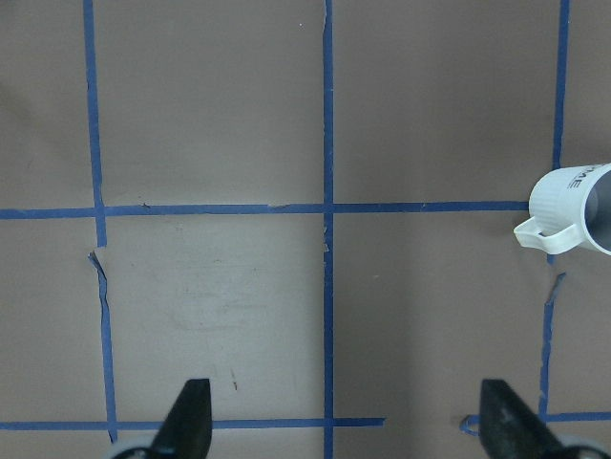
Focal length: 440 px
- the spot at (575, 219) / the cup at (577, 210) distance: 0.8cm
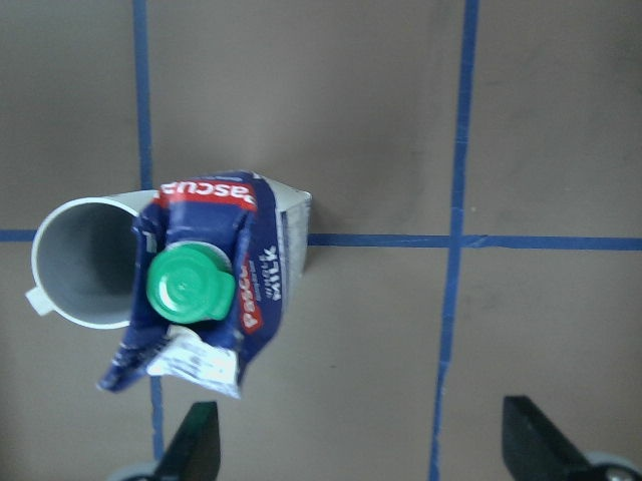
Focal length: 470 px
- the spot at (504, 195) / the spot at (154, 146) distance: 27.3cm
